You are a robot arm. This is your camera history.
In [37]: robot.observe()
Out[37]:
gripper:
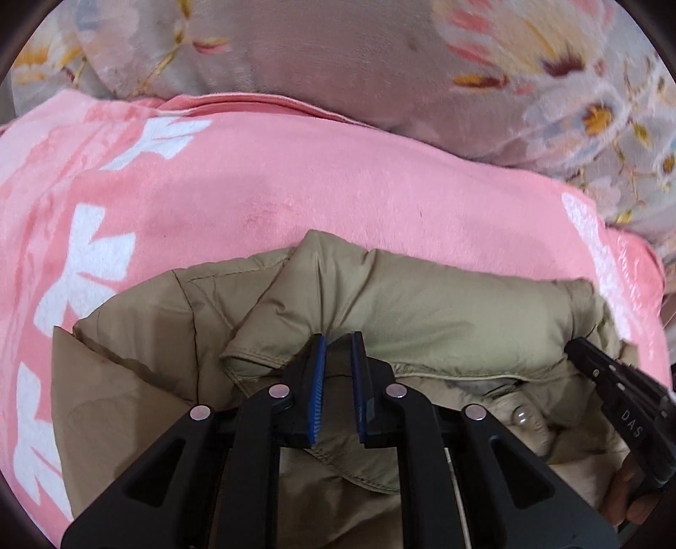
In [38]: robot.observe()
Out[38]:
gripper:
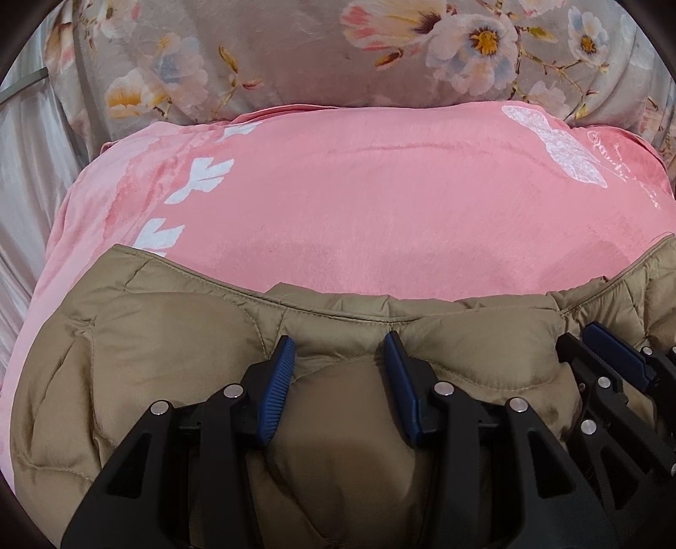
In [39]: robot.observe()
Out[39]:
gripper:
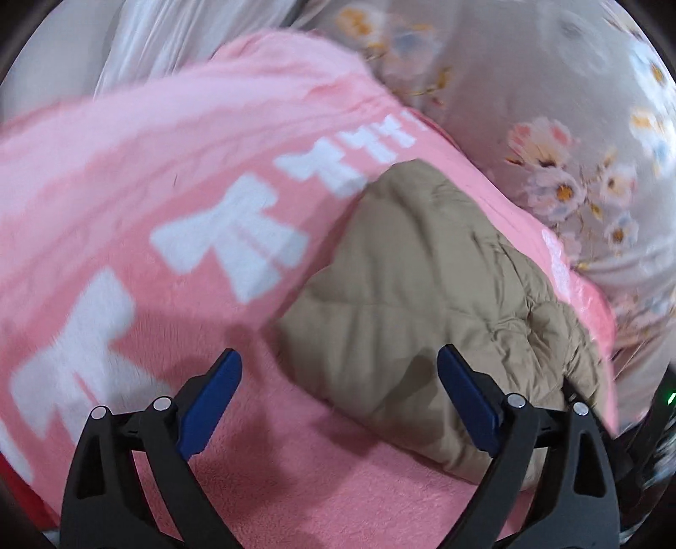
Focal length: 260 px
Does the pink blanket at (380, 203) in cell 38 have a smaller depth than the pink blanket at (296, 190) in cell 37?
No.
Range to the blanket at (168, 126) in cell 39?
8 inches.
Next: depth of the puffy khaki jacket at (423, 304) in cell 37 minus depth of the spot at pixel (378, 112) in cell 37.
-5 inches.
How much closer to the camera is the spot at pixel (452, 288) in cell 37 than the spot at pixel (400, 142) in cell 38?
7 inches.
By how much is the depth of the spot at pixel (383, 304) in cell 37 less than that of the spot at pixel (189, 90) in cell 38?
10 inches.
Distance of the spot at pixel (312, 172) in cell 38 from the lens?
11 inches.
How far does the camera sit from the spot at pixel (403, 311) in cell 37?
5 inches.
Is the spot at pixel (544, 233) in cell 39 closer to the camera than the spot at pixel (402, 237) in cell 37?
No.
